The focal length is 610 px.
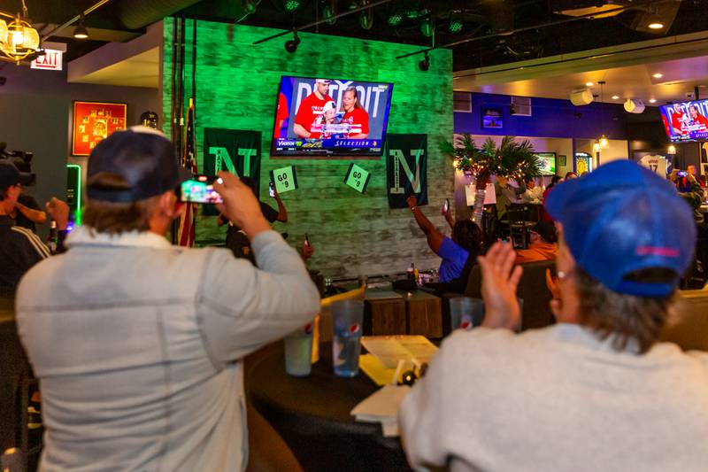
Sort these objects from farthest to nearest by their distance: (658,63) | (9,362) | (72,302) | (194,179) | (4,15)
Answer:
(658,63), (4,15), (9,362), (194,179), (72,302)

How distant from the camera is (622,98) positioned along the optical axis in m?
15.2

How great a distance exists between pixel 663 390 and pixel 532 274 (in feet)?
9.88

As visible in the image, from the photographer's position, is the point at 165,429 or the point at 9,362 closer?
the point at 165,429

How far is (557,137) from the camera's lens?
618 inches

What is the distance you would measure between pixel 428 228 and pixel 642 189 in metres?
4.24

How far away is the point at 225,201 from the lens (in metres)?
1.55

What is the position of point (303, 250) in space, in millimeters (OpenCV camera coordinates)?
(-517, 146, 6309)

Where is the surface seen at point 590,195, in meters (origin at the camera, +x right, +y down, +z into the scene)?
(0.40, -0.07, 1.04)

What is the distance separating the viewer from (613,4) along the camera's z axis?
19.9 ft

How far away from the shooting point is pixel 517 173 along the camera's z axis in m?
8.27

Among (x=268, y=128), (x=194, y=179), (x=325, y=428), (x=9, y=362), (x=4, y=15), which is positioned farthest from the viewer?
(x=268, y=128)

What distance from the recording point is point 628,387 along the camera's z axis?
968 mm

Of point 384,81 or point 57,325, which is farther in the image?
point 384,81

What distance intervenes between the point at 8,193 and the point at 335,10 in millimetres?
4408

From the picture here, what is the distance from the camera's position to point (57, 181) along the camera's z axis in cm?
836

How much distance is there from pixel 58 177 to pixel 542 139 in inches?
470

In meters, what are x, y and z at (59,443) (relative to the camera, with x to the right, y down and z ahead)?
(-0.62, 0.44, 1.28)

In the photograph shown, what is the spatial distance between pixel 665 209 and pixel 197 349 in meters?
0.91

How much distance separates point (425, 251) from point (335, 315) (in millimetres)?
6918

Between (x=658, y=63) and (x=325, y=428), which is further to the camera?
(x=658, y=63)

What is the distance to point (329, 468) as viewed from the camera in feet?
6.69

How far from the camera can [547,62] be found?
11.0m
